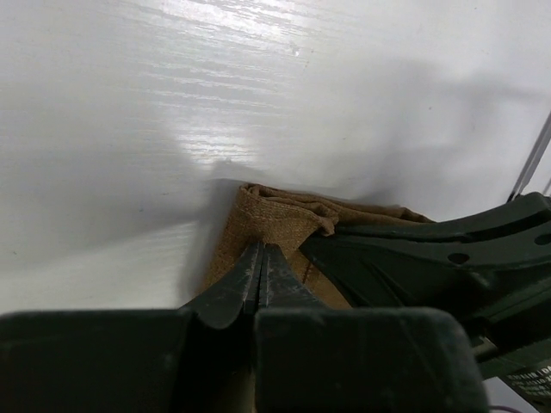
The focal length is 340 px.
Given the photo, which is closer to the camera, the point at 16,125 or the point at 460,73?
the point at 16,125

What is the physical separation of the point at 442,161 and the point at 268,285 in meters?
0.200

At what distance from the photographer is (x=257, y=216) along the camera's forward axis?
0.156 meters

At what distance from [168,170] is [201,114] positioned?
1.02 inches

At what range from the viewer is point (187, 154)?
137mm

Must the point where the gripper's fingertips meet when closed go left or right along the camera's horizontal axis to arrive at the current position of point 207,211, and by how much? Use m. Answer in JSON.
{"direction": "left", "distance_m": 0.027}

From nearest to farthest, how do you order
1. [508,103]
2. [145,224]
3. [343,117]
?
[145,224] → [343,117] → [508,103]

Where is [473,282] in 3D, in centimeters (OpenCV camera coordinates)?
(8.8, 3.2, 15.0)

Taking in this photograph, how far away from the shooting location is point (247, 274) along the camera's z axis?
0.102m

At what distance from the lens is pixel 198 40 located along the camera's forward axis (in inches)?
4.64

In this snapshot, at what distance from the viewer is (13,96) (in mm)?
99

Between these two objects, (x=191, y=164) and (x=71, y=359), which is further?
(x=191, y=164)

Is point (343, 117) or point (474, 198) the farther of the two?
point (474, 198)

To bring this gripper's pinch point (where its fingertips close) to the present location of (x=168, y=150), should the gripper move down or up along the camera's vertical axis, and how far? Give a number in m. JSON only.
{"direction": "up", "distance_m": 0.040}

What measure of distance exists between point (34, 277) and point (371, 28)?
177 mm

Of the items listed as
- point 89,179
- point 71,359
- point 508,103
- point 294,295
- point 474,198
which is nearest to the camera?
point 71,359

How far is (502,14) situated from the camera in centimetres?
19.8

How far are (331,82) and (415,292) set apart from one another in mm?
110

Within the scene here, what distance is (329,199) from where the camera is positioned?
19.7 centimetres

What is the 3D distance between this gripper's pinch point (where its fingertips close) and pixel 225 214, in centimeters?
2.7

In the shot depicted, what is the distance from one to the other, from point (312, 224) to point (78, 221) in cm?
10.4

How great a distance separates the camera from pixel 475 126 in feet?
0.801

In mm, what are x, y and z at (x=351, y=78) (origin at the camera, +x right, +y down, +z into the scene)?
(36, -64, 162)

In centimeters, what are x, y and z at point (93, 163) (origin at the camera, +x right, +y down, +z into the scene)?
(-6.6, -1.7, 11.9)

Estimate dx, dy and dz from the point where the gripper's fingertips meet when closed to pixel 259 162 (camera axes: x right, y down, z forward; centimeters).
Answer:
(-0.3, -3.9, 0.8)

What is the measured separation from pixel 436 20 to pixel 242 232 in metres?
0.148

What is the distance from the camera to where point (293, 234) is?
0.557 ft
